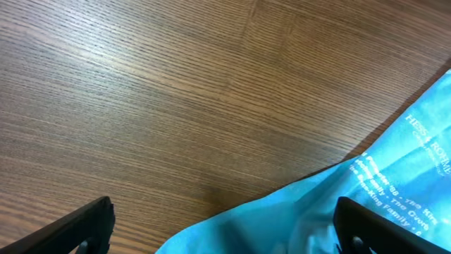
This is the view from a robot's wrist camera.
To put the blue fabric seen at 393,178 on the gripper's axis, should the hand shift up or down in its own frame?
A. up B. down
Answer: B.
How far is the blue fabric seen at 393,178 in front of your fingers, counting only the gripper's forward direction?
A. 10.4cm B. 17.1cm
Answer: A.
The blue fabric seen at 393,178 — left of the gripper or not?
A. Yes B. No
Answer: B.
